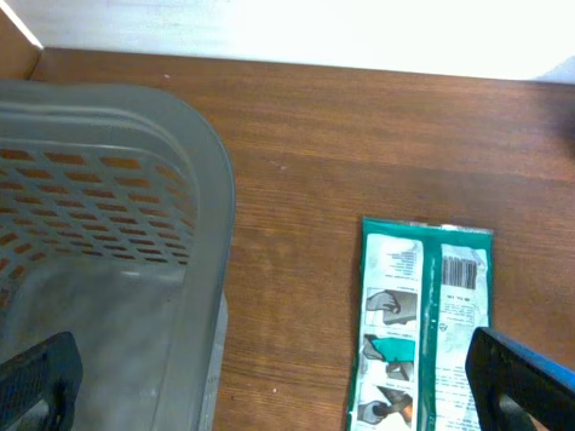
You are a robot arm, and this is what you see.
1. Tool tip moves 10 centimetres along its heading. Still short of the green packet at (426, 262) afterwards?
Yes.
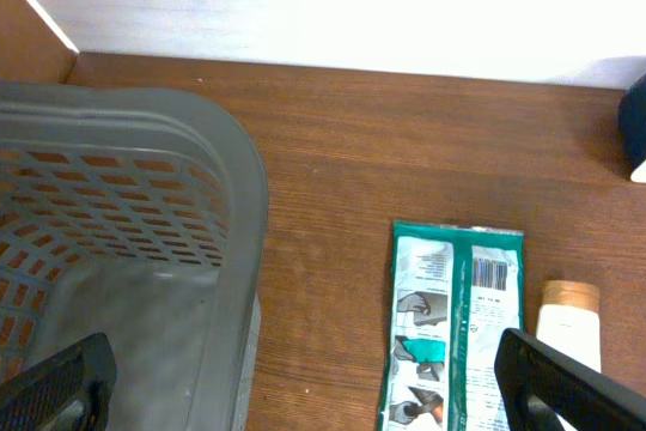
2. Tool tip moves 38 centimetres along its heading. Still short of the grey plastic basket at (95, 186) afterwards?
No.
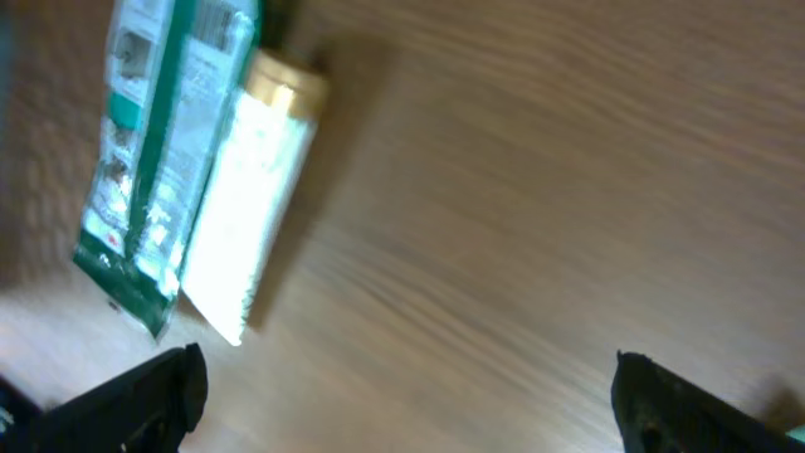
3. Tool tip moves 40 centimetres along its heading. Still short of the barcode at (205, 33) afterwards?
No.
